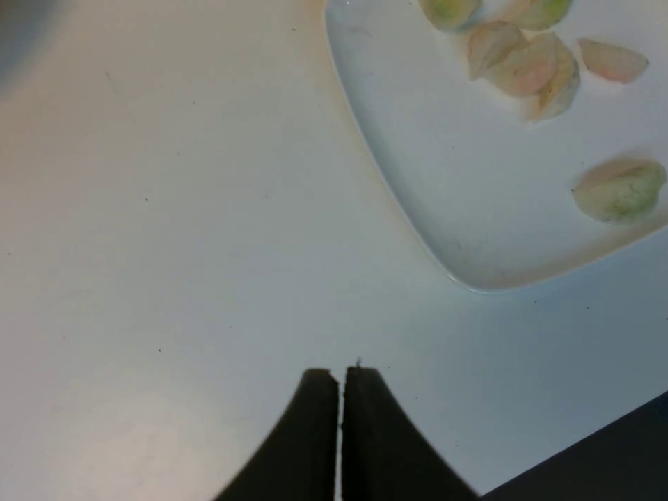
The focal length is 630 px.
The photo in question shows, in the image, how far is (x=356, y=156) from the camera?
0.41 m

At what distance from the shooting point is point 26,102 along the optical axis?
40.2 cm

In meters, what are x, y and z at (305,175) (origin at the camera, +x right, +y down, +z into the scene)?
(-0.018, -0.048, 0.404)

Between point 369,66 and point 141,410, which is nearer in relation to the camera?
point 141,410

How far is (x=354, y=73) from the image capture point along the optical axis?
416mm

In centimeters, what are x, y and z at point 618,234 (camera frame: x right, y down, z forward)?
(18.2, -1.0, 40.5)

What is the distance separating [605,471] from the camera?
388mm

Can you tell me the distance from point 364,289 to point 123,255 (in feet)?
0.49

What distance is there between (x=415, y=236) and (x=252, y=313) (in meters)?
0.11

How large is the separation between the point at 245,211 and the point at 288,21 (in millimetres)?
136

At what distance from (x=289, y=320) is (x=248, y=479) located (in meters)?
0.31

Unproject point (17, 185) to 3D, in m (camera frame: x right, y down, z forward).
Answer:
(-0.196, -0.040, 0.390)

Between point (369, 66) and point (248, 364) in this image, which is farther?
point (369, 66)

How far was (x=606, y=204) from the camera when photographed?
400mm

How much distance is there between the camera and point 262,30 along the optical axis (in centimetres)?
42.5

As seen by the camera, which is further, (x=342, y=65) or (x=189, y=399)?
(x=342, y=65)

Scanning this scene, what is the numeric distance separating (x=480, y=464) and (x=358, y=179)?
0.19 m

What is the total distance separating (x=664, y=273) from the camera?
0.41m

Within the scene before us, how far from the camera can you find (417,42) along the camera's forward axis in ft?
1.40

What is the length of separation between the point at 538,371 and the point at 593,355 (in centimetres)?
3.7

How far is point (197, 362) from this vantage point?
37.3 cm
